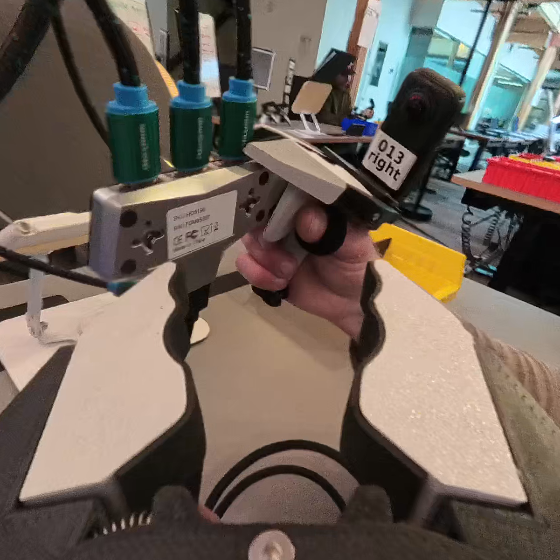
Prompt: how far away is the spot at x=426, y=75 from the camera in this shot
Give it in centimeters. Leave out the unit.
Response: 26.1

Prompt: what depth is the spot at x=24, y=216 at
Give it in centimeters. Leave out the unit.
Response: 31.5

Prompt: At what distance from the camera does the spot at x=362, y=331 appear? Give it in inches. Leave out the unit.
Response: 4.0

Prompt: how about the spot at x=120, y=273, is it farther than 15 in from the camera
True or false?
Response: False.

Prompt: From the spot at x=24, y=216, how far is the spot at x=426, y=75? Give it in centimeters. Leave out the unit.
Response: 33.0

